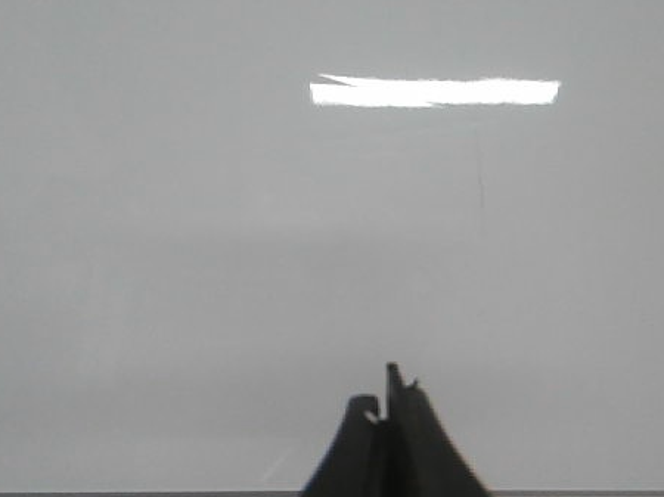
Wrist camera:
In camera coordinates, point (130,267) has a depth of 35.0 cm.
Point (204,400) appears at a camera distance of 35.7 cm.
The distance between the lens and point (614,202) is 33.6 cm.
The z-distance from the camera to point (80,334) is 35.5 cm.
